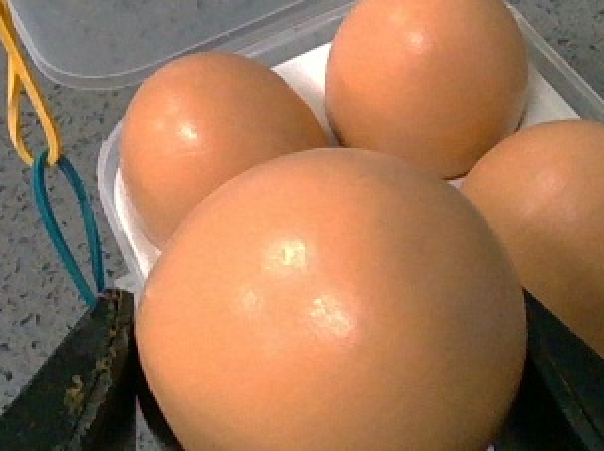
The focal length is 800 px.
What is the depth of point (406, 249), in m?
0.078
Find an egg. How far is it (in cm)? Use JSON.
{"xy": [330, 329], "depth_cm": 7.4}
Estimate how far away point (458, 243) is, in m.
0.080
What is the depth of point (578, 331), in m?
0.125
